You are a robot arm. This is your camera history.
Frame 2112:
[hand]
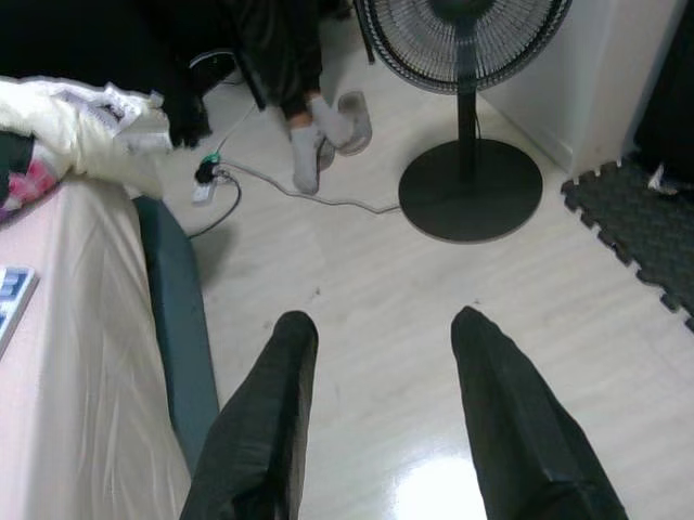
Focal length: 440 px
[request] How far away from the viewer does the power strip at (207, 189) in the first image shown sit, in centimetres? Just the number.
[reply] 125.1
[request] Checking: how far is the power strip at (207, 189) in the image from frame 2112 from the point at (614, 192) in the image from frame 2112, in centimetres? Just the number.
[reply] 102.3
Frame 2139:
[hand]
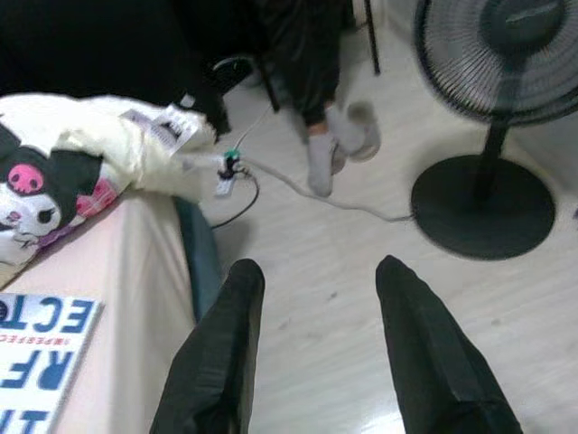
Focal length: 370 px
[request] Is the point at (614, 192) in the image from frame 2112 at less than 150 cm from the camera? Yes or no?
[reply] yes
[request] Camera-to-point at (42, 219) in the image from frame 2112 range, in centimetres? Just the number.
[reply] 60.7
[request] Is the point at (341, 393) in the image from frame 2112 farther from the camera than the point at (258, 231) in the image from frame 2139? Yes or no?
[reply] no
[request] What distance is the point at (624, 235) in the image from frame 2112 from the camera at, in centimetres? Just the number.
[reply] 86.1
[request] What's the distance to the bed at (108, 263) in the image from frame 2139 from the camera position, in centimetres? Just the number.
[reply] 49.9
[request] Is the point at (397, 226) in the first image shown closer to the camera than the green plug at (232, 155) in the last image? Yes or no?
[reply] yes
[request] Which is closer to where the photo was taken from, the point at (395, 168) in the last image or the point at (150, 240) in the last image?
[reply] point at (150, 240) in the last image
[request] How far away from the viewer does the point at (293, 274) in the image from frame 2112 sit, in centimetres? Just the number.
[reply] 102.0
